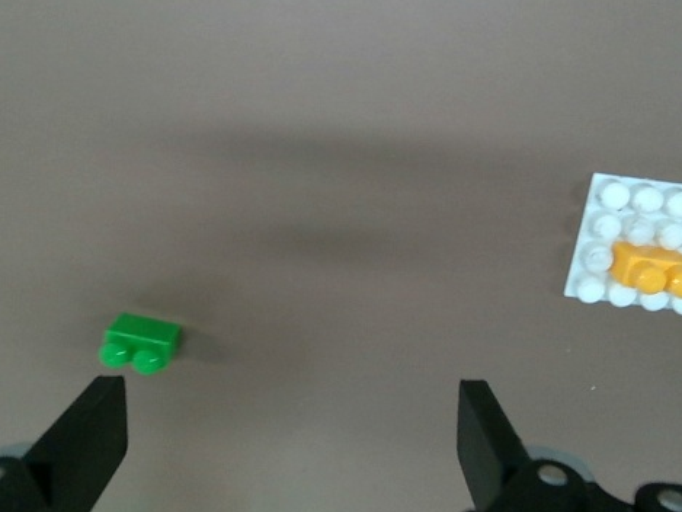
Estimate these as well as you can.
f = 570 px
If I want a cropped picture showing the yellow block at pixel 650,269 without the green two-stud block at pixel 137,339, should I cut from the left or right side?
left

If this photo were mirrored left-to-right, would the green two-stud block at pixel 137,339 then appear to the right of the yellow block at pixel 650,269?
yes

